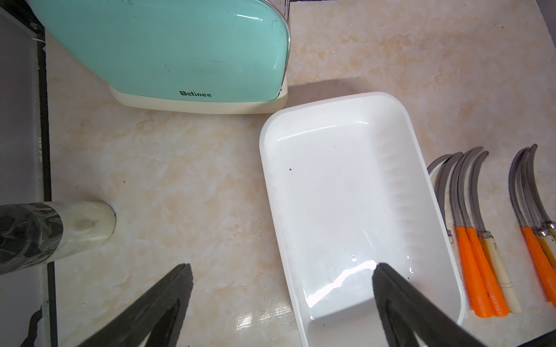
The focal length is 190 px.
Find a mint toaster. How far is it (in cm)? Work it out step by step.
Position in the image: (168, 48)
Edge pixels: (75, 57), (288, 57)
Apparent size = 288 - 75 = 213 px
Actual size ~ 23.5 cm
Distance = focal length * actual size / apparent size = 190 * 23.5 / 213 = 21.0 cm
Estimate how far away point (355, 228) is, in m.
0.343
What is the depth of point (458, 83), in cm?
43.0
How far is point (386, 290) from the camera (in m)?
0.085
